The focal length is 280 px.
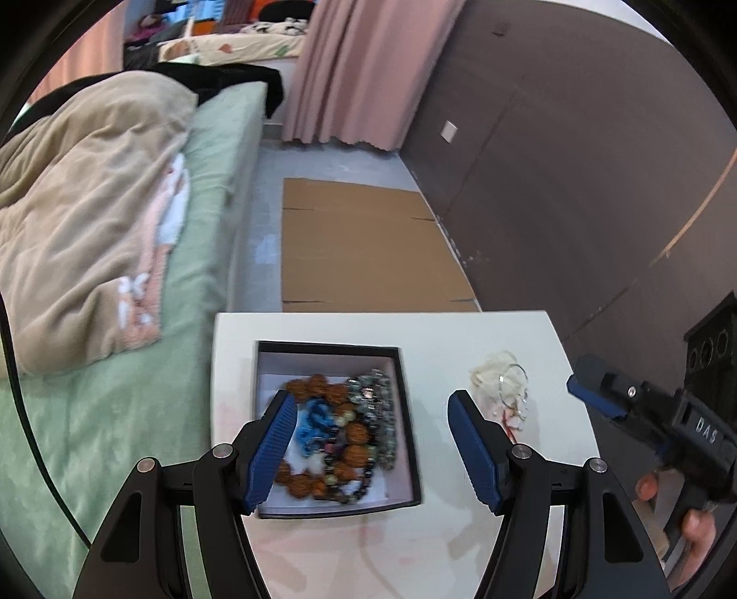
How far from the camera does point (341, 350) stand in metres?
0.199

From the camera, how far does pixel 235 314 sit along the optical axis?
0.793 ft

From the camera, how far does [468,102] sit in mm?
884

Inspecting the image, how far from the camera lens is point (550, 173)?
2.060 feet

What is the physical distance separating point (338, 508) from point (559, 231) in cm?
81.7

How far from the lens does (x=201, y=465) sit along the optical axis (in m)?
0.063

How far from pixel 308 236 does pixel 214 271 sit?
0.687m

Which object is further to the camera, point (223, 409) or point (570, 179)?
point (570, 179)

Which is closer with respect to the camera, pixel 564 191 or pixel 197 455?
pixel 197 455

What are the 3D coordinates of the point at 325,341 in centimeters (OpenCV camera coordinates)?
(-4.1, 1.9, 25.6)

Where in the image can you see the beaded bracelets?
(343, 438)

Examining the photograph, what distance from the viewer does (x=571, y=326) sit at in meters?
0.623

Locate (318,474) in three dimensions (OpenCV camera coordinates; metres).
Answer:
(-0.037, 0.109, 0.178)

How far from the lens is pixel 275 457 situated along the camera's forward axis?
85 mm

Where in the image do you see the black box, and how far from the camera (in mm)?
(408,415), 184 mm

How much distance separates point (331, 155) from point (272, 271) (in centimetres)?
87.8

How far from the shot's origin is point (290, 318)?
0.845ft

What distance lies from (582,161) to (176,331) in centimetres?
91.7

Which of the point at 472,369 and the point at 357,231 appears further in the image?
the point at 357,231
